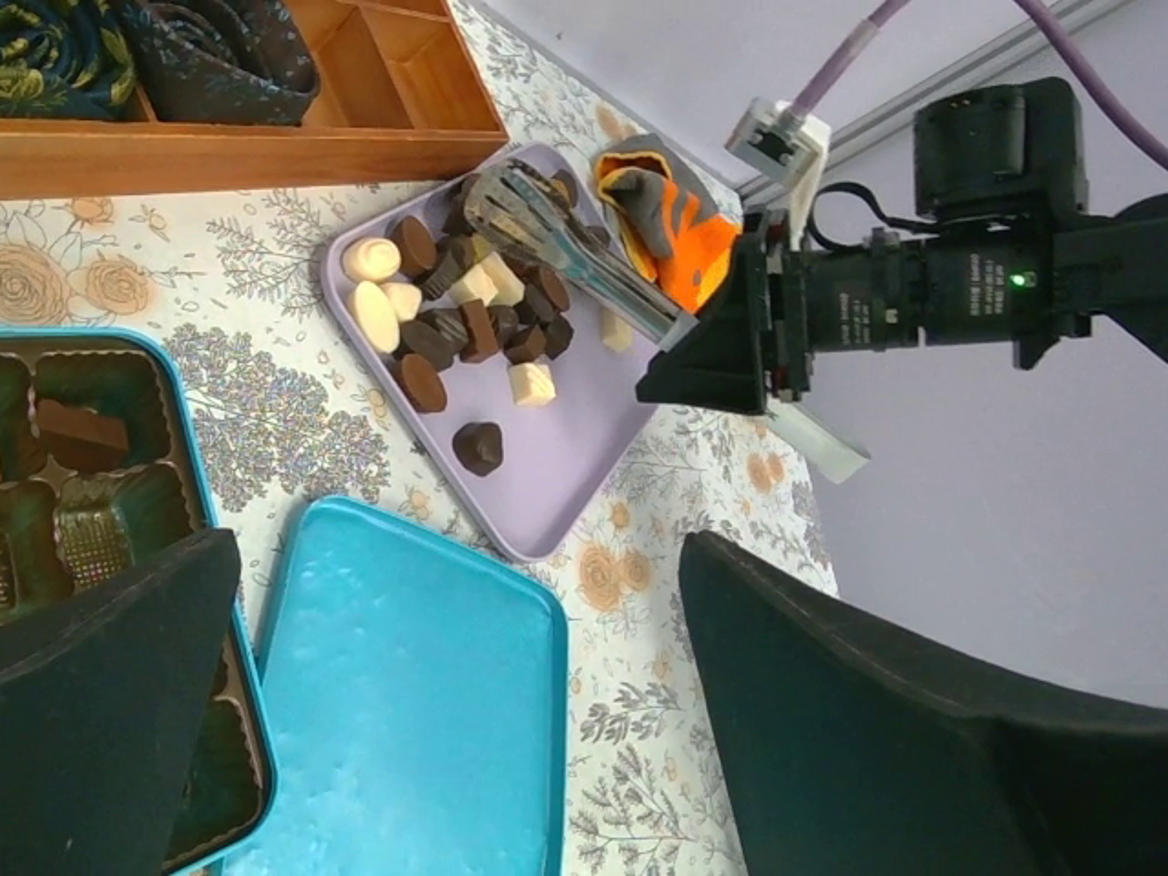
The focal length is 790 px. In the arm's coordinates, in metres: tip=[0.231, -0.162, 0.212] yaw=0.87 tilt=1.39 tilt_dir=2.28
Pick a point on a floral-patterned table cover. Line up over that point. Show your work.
Floral-patterned table cover: at (179, 265)
Going straight down, the gripper lands at: (96, 679)
Error right in the image ~ -0.001 m
Error up in the image ~ 0.190 m
Image right, in the arm's axes = (cos(yaw), sin(yaw)) = (cos(0.87), sin(0.87)) = (0.645, 0.764)
Image up, in the arm's axes = (-sin(yaw), cos(yaw)) = (-0.764, 0.645)
Move = error right * image right + error up * image up = -0.001 * (0.645, 0.764) + 0.190 * (-0.764, 0.645) = (-0.146, 0.122) m
New position = tip + move = (0.231, -0.162) + (-0.146, 0.122) = (0.085, -0.040) m
Distance to move = sqrt((-0.146)**2 + 0.122**2) = 0.190 m
Already lined up (within 0.02 m)? 0.190 >= 0.02, so no
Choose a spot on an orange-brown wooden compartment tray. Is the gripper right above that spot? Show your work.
Orange-brown wooden compartment tray: at (406, 123)
Going straight down, the gripper lands at: (96, 679)
Error right in the image ~ 0.094 m
Error up in the image ~ 0.317 m
Image right, in the arm's axes = (cos(yaw), sin(yaw)) = (cos(0.87), sin(0.87)) = (0.645, 0.764)
Image up, in the arm's axes = (-sin(yaw), cos(yaw)) = (-0.764, 0.645)
Move = error right * image right + error up * image up = 0.094 * (0.645, 0.764) + 0.317 * (-0.764, 0.645) = (-0.182, 0.276) m
New position = tip + move = (0.231, -0.162) + (-0.182, 0.276) = (0.049, 0.114) m
Distance to move = sqrt((-0.182)**2 + 0.276**2) = 0.331 m
Lined up (within 0.02 m)? 0.331 >= 0.02, so no
